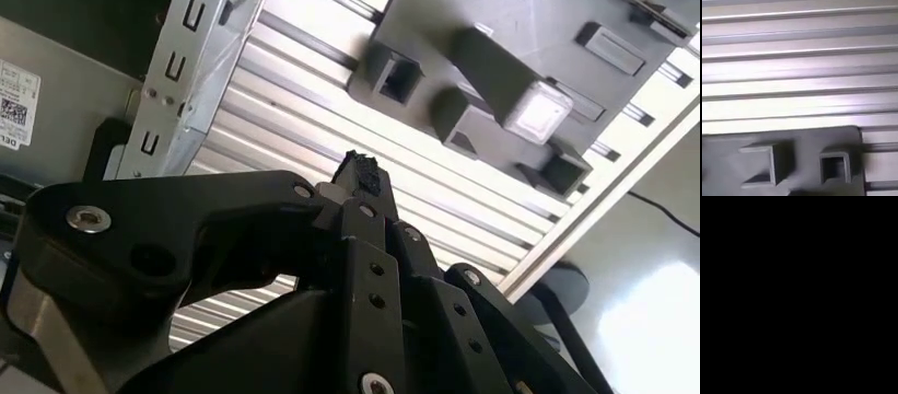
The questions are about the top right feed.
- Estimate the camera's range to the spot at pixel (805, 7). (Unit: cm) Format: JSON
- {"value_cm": 37.7}
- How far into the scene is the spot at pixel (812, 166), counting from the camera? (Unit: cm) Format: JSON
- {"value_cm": 37.0}
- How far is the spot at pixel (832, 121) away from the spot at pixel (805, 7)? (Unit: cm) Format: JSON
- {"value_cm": 11.9}
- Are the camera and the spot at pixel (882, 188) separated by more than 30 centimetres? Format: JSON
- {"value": true}
